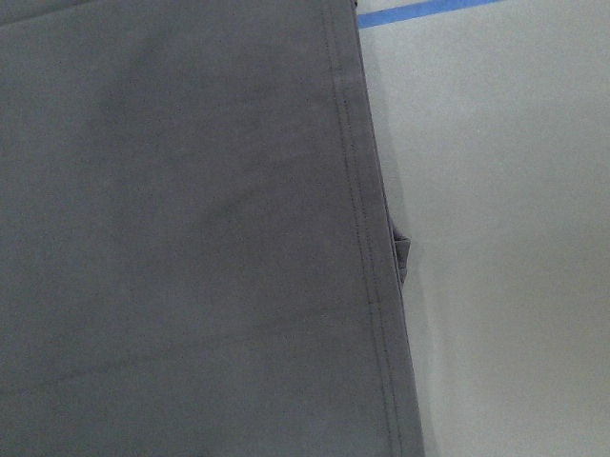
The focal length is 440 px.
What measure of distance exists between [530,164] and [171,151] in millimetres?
244

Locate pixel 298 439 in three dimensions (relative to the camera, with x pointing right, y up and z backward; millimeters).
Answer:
(-5, -140, -291)

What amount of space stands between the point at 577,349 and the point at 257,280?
0.21m

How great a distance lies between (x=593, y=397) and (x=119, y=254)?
12.84 inches

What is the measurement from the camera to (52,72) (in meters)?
0.33

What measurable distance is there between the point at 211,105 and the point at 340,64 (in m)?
0.10

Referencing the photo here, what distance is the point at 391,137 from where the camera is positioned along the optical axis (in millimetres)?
297

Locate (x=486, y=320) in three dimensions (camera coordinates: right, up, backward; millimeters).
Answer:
(115, -60, -282)

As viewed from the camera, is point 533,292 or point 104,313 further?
point 104,313

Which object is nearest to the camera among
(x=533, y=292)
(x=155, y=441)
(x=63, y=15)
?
(x=533, y=292)

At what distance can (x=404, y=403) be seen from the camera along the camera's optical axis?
0.931 ft

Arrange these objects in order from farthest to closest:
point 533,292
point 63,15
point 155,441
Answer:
point 63,15 → point 155,441 → point 533,292

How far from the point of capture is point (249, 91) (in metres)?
0.31

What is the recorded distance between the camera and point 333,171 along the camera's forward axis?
30.0 cm

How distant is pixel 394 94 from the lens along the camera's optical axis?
0.980 ft

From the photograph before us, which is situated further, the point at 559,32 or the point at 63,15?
the point at 63,15

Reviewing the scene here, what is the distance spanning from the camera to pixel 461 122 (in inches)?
11.50

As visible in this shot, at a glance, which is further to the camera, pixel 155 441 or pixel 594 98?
pixel 155 441

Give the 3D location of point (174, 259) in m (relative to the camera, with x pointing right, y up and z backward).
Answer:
(-0.092, -0.023, -0.310)

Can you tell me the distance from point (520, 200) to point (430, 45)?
0.12m

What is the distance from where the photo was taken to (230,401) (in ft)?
0.98

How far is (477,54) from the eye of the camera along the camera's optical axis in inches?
11.56

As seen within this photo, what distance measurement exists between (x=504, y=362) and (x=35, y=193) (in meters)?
0.35
